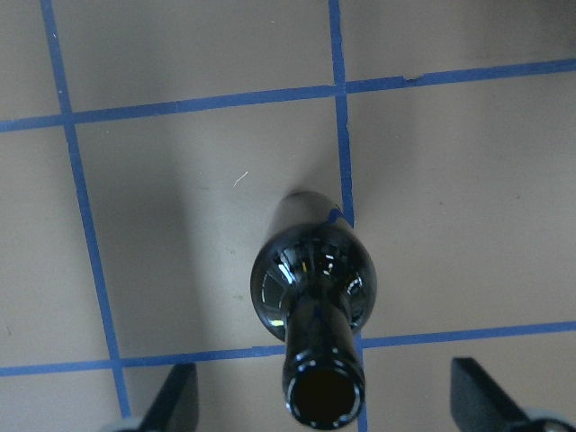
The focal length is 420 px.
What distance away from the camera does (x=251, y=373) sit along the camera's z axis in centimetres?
41.3

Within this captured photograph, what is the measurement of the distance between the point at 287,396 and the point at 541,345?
14.34 inches

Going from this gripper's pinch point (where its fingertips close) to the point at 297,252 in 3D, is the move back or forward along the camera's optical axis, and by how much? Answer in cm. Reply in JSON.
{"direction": "forward", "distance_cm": 5.6}

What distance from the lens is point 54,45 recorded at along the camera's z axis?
1.159 ft

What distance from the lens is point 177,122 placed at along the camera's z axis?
364mm

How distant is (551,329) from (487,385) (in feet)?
1.104

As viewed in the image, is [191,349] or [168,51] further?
[191,349]

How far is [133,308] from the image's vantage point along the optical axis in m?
0.402

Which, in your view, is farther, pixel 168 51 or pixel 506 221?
pixel 506 221

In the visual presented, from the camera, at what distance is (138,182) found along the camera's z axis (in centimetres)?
37.6

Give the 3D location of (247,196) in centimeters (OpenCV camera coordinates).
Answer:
(-4.1, -1.5, 37.6)

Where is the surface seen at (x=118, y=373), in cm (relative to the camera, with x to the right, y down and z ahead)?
(-17.6, 16.1, 41.6)

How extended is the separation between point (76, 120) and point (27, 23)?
8.8cm

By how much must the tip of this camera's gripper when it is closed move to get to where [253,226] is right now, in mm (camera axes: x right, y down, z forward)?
(-48, -48, 222)

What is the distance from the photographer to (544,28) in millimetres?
341

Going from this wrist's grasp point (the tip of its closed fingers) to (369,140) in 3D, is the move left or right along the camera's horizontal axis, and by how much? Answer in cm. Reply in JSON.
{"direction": "right", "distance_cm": 5.6}

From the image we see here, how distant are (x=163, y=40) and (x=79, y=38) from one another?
0.236ft

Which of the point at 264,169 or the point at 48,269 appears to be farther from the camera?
the point at 48,269

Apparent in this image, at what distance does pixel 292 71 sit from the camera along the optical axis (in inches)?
13.90

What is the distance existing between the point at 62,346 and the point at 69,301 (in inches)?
1.92

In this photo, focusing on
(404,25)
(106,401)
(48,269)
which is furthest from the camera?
(106,401)

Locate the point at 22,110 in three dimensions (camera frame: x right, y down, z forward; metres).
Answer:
(-0.240, -0.091, 0.365)

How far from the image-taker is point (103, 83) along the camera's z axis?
359 millimetres

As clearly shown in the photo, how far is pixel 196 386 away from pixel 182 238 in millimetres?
253

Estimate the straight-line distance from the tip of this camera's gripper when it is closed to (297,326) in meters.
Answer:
0.019

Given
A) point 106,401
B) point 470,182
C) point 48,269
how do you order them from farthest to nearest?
point 106,401
point 48,269
point 470,182

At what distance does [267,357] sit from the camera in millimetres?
409
